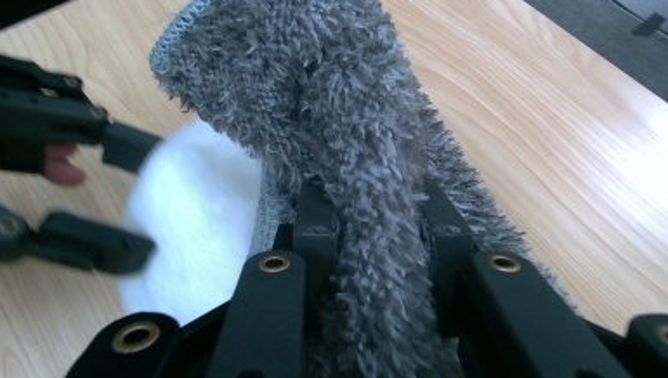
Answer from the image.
**Which sits closer to the camera, pixel (370, 297) or the white fur at (200, 208), in this frame?**
pixel (370, 297)

**What distance separates pixel (535, 354) from the camera? Answer in cm.**
5.0 cm

**The shaggy grey cloth at (316, 78) is how far from the camera? Answer in cm.**
9.2 cm

**With pixel (268, 11) as zero, what's the depth of pixel (170, 13)? Answer in cm.**
23.8 cm

**Depth ordering question: pixel (221, 189) in front of pixel (332, 311) relative to the camera?**
nope

